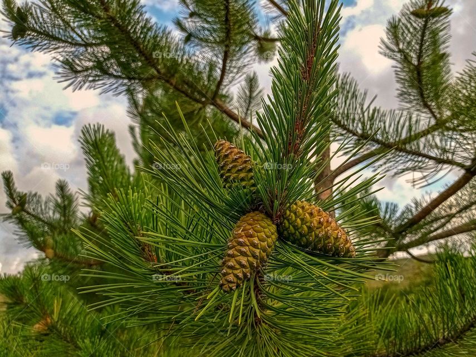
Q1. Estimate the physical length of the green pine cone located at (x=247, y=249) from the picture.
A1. 0.072 m.

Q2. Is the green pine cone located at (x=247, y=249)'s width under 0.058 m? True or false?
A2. True.

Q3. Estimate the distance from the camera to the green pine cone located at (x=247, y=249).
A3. 0.379 m.

